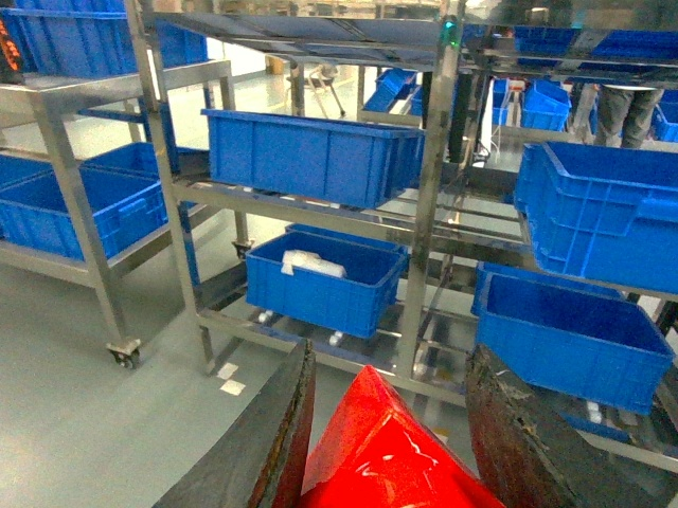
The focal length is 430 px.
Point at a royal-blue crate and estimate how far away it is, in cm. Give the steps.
Position in the image: (350, 306)
Endpoints: (247, 256), (392, 298)
Apparent span = sqrt((392 - 247)^2 + (298 - 256)^2) = 151 px
True span: about 44.7 cm
Distance = focal length * true span / apparent span = 430 * 44.7 / 151 = 127.3 cm
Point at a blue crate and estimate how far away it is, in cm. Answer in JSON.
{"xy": [346, 163], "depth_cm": 93.2}
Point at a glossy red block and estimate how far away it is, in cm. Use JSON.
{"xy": [375, 457], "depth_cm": 7.7}
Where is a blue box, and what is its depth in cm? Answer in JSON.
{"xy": [604, 211], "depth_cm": 62.3}
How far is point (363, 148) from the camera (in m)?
0.906
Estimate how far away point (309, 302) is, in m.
1.234
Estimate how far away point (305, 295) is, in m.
1.232
